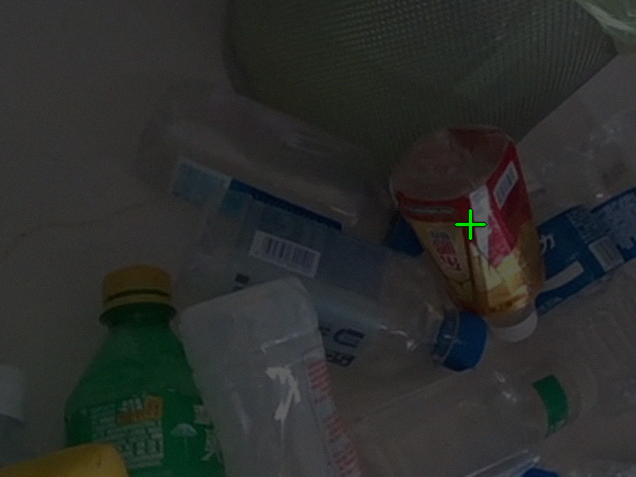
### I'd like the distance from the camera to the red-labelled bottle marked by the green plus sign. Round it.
0.35 metres

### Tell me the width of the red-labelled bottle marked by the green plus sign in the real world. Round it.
0.06 metres

